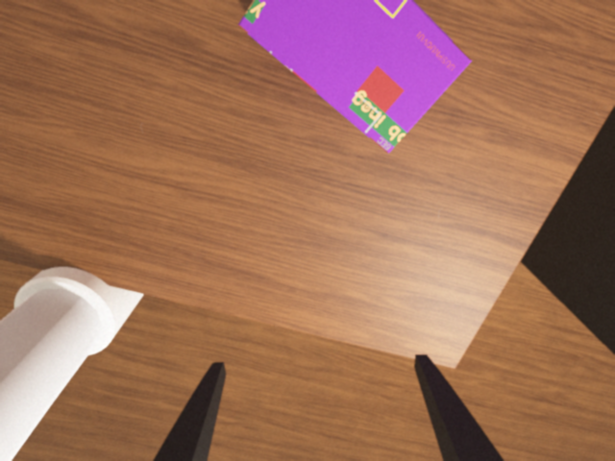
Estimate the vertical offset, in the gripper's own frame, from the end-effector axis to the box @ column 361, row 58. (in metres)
Jog 0.096 m up.
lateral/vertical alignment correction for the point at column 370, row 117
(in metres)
Just 0.030 m right and 0.067 m up.
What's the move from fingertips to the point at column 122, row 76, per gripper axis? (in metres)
Shift 0.140 m left, 0.084 m up and 0.201 m forward.
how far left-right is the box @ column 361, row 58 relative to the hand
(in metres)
Around 0.023 m right.
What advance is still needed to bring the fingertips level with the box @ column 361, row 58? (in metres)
Roughly 0.108 m.
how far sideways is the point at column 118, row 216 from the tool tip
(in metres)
Just about 0.166 m left.
